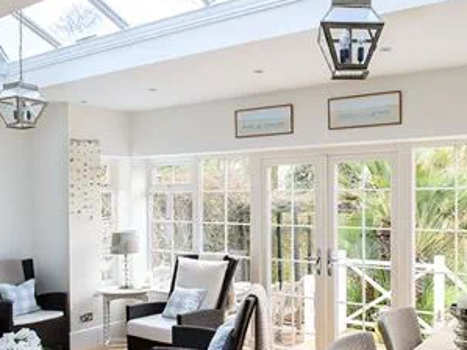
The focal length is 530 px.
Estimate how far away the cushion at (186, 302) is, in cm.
482.0
